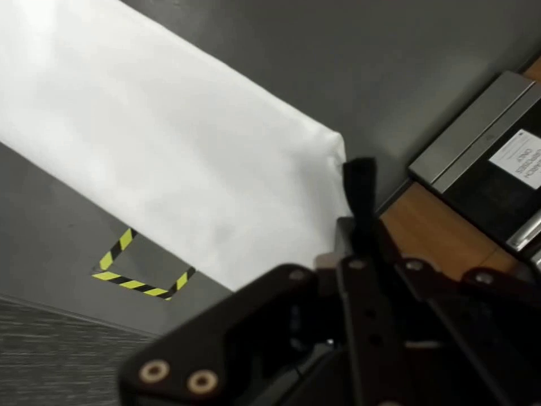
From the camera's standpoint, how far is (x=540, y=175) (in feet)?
5.446

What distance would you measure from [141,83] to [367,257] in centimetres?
14.3

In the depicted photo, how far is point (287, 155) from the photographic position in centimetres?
18.3

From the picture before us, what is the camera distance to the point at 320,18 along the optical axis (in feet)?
5.043

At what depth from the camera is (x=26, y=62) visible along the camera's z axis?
22.7 cm

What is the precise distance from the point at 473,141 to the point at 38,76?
2.154 m

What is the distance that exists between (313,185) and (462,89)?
223.9 centimetres

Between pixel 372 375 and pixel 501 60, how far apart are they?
2.491 metres

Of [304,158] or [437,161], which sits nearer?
[304,158]

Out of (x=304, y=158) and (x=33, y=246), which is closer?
(x=304, y=158)

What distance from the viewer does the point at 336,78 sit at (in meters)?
1.721

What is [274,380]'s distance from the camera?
0.110 metres

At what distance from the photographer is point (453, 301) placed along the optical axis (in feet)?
0.326

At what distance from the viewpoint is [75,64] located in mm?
217

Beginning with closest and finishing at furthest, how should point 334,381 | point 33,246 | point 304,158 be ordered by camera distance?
1. point 334,381
2. point 304,158
3. point 33,246

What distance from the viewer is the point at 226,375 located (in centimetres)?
8.5

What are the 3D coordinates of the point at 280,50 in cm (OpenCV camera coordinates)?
(4.0, -56.5, 153.2)

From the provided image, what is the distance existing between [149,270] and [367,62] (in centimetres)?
129.3

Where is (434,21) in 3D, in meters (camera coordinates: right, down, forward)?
(0.718, -0.795, 1.783)

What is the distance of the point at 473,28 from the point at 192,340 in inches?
87.54

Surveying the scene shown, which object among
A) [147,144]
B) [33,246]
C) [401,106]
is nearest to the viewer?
[147,144]

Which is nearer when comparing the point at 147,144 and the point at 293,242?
the point at 293,242

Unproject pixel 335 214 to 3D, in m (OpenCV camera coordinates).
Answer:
(0.028, 0.005, 0.174)
